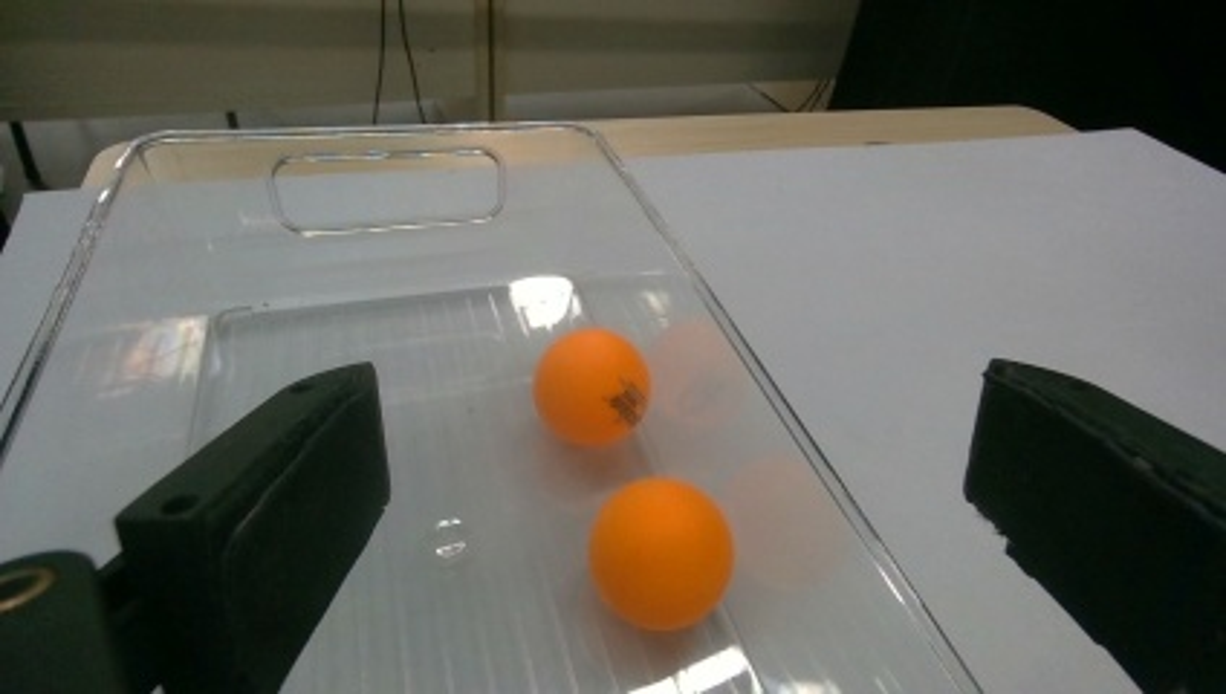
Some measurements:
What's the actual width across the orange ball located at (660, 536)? That'd be about 3.8 cm.
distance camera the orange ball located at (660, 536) I'd say 16.4 cm.
